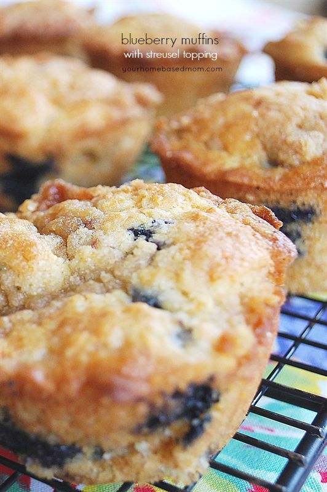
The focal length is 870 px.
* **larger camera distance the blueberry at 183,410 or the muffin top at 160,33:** The muffin top
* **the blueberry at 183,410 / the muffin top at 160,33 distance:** 19.9 cm
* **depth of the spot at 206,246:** 21.8 cm
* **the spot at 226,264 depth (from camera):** 21.6 cm
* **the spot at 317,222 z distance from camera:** 25.9 cm
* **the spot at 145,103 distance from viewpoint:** 32.9 cm
